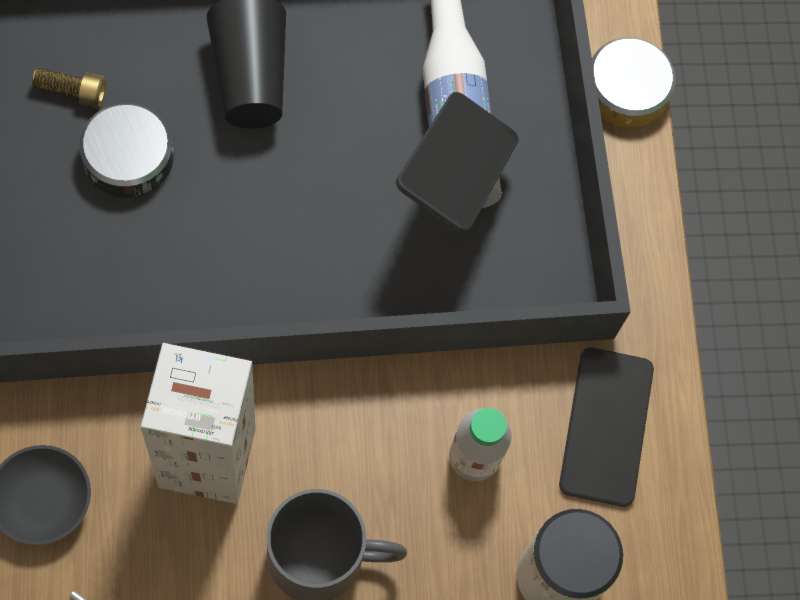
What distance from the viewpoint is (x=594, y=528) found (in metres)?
1.332

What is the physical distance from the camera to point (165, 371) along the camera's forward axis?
1.258 meters

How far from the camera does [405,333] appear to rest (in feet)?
4.701

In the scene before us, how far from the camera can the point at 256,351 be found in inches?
56.69

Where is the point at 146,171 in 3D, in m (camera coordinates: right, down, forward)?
(-0.233, -0.118, 1.491)

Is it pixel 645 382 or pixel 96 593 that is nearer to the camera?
pixel 96 593

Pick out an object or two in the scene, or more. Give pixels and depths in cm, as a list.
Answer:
- can (571, 558): 132.2 cm

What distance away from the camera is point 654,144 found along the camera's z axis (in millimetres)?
1580

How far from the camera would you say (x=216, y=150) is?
1541 millimetres

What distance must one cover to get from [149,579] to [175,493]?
0.257 feet

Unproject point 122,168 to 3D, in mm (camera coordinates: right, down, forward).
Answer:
(-255, -121, 1490)

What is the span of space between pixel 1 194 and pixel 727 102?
1.413m

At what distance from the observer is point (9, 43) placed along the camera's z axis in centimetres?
156.5

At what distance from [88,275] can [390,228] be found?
283 millimetres

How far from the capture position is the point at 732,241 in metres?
2.502

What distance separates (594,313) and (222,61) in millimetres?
418

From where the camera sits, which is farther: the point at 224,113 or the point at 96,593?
the point at 224,113
